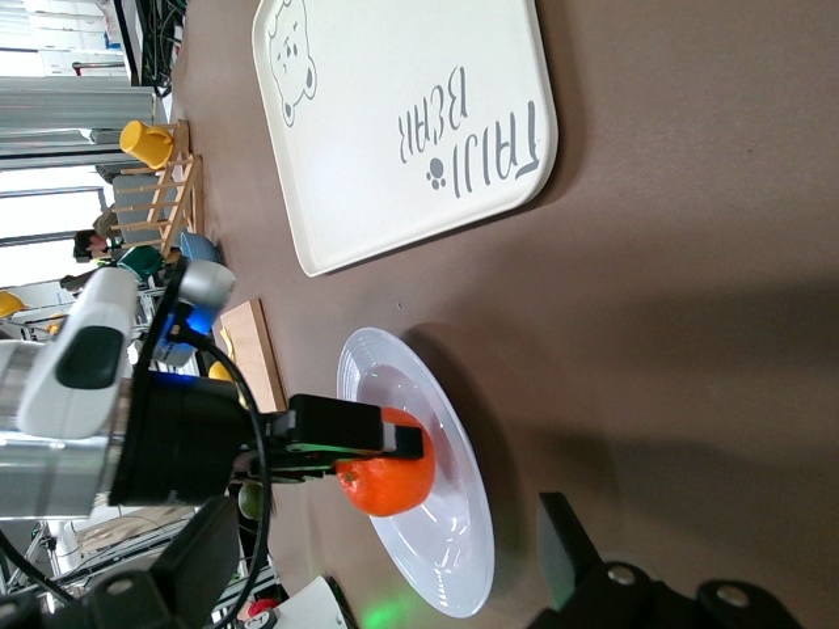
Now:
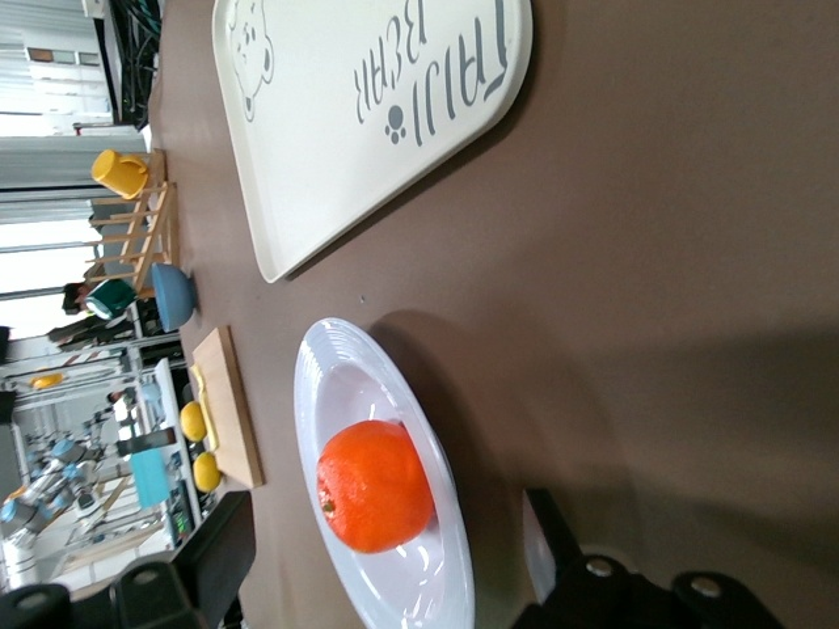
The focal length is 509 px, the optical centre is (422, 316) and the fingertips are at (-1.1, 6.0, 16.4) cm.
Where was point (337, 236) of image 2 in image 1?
[378, 253]
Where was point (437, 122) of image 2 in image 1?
[474, 184]
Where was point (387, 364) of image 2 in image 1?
[424, 371]
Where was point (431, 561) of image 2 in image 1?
[457, 524]
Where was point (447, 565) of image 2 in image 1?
[471, 529]
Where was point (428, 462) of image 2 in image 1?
[457, 447]
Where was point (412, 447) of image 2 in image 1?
[443, 436]
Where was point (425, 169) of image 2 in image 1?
[462, 219]
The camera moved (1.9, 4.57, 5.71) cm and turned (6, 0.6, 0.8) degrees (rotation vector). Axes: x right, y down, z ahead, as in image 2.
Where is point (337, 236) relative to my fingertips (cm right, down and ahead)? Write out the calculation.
In image 1: (378, 253)
Lens distortion: small
With the camera's turn undone = (378, 253) rotated by (-6, -0.6, -0.8) degrees = (372, 307)
Shift in y = 307 - 236 = 71 px
Pixels from centre = 307 - 316 = -9 px
Depth = (focal length * move down - pixels from centre * move ahead) / shift = (509 * 4.57 - (-9) * 5.71) / 71 = (2326.13 - (-51.39)) / 71 = 2377.52 / 71 = 33.5 cm
Right of the camera = (x - centre x) * depth / focal length = (337 - 422) * 33.5 / 509 = -5.6 cm
Down from the camera = (y - centre y) * depth / focal length = (236 - 316) * 33.5 / 509 = -5.3 cm
From the fingertips = (right, down, depth) - fingertips = (-5.6, -5.3, 33.5) - (-1.1, 6.0, 16.4) = (-4.5, -11.3, 17.1) cm
Between the fingers? no
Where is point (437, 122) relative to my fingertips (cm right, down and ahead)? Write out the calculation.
In image 1: (474, 184)
Lens distortion: small
With the camera's turn undone = (474, 184) rotated by (-6, -0.6, -0.8) degrees = (466, 239)
Shift in y = 239 - 122 = 117 px
Pixels from centre = 239 - 316 = -77 px
Depth = (focal length * move down - pixels from centre * move ahead) / shift = (509 * 4.57 - (-77) * 5.71) / 117 = (2326.13 - (-439.67)) / 117 = 2765.8 / 117 = 23.6 cm
Right of the camera = (x - centre x) * depth / focal length = (437 - 422) * 23.6 / 509 = 0.7 cm
Down from the camera = (y - centre y) * depth / focal length = (122 - 316) * 23.6 / 509 = -9.0 cm
From the fingertips = (right, down, depth) - fingertips = (0.7, -9.0, 23.6) - (-1.1, 6.0, 16.4) = (1.8, -15.0, 7.2) cm
Between the fingers? no
